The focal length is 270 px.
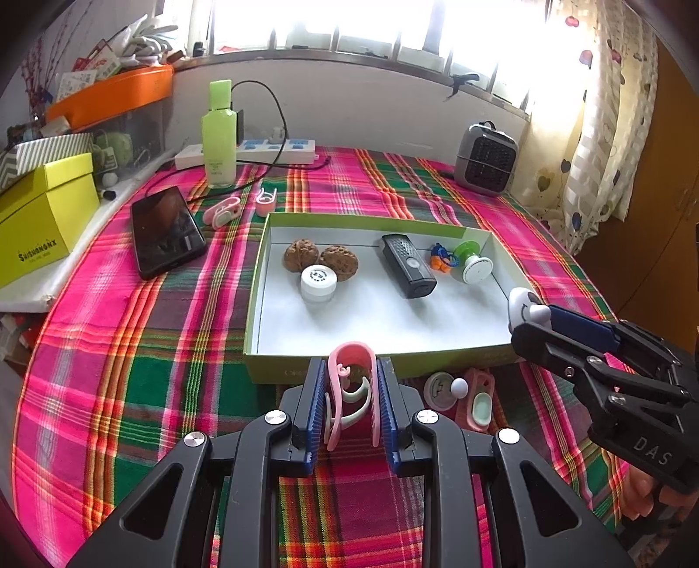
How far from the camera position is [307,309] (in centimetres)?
20.0

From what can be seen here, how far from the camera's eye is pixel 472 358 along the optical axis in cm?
16.0

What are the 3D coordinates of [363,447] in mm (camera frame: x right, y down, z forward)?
(8, 88, 140)

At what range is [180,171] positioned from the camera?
36.2cm

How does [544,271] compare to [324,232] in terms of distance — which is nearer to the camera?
[324,232]

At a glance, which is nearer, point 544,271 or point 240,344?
point 240,344

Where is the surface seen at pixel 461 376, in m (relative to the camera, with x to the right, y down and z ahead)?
(0.079, 0.056, 0.172)

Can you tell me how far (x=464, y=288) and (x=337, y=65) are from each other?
0.55 m

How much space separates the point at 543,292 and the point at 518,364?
132mm

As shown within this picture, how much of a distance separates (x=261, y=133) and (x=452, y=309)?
561 mm

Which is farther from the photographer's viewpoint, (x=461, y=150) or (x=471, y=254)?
(x=461, y=150)

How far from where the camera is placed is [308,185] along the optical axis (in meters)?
0.34

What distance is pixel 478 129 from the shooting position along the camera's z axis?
1.223 feet

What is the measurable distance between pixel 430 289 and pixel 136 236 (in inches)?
11.91

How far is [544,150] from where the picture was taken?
0.53 m

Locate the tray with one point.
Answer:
(262, 262)

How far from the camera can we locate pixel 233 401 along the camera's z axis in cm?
14.6

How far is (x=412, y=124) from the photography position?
1.790ft
